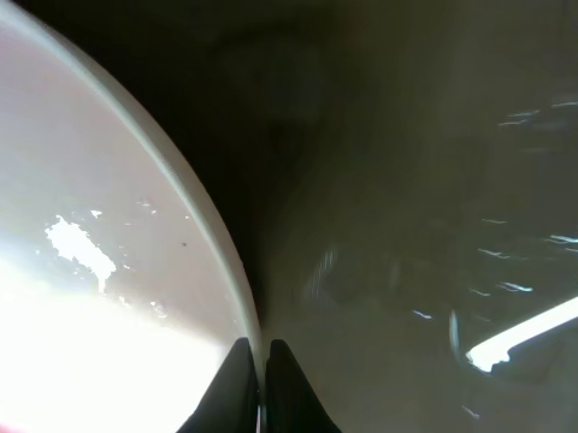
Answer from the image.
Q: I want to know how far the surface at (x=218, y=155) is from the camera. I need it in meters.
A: About 0.093 m from the camera.
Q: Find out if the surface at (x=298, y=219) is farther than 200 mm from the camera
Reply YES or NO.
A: NO
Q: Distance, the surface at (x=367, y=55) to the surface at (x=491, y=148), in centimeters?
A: It's about 3.2 cm.
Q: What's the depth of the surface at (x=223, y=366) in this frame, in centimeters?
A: I'd estimate 7.7 cm.
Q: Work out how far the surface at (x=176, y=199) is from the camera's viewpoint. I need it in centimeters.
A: Maybe 9.5 cm.
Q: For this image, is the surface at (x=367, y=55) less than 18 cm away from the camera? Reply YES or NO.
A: YES
